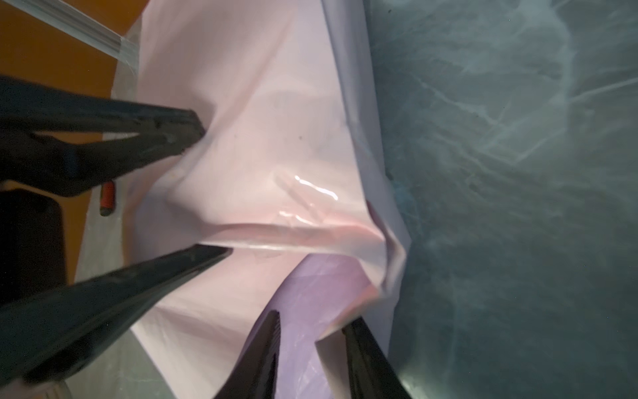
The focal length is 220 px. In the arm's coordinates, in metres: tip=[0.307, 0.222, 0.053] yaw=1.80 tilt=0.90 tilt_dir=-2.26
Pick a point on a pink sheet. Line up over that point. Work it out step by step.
Pink sheet: at (280, 190)
Where the gripper would land: (351, 301)
Offset right in the image ≈ 0.018 m (as if seen from straight overhead; perspective puts the point's pixel left of the landing spot)
Offset up in the image ≈ 0.043 m
Image right, in the arm's axes = (cos(yaw), sin(yaw)) = (cos(1.80), sin(1.80)) = (-0.227, 0.974)
Image up, in the arm's axes = (-sin(yaw), cos(yaw)) = (-0.974, -0.227)
Move = offset right × image right + offset up × image up = 0.018 × (-0.227, 0.974) + 0.043 × (-0.974, -0.227) = (-0.046, 0.008) m
Goal = tip + move = (0.307, 0.222) + (-0.046, 0.008) = (0.261, 0.230) m
Length of the move = √((-0.046)² + 0.008²) = 0.047 m
Already lined up (within 0.02 m)? 0.047 ≥ 0.02, so no
